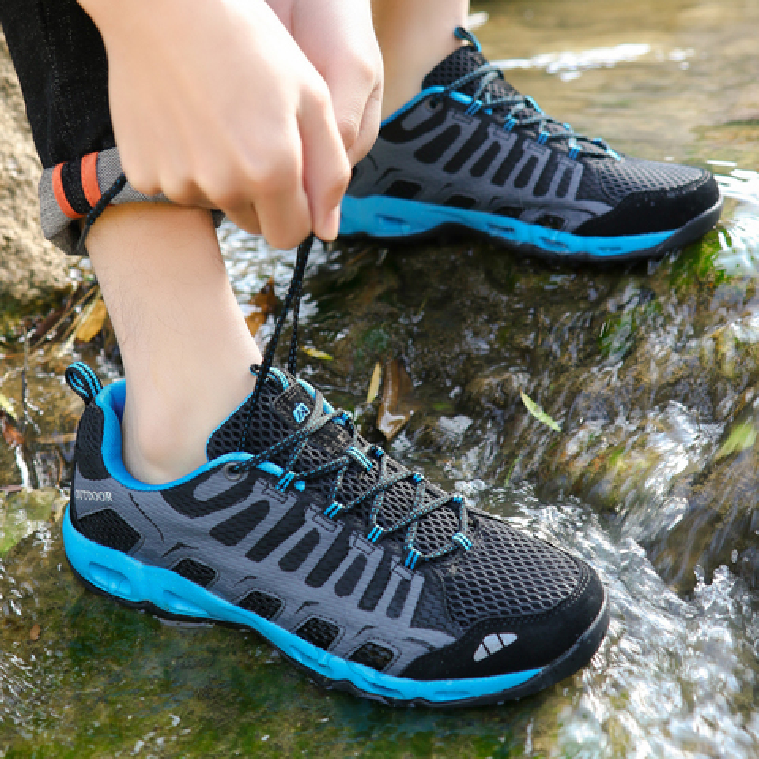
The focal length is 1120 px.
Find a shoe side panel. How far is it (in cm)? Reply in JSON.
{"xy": [274, 554], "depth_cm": 54.0}
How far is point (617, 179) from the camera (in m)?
0.709
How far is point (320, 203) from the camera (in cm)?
43.8
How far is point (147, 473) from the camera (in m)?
0.562
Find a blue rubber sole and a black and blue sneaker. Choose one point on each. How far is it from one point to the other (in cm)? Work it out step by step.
Blue rubber sole: pixel (301, 652), depth ≈ 53.5 cm
Black and blue sneaker: pixel (329, 551), depth ≈ 53.7 cm
Offset across the image ≈ 5.0 cm
Depth offset = 53.7 − 53.5 = 0.2 cm
Distance = √(offset across the image² + depth offset²) = √(5.0² + 0.2²) = 5.0 cm
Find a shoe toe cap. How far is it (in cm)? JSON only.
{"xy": [519, 612], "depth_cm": 51.5}
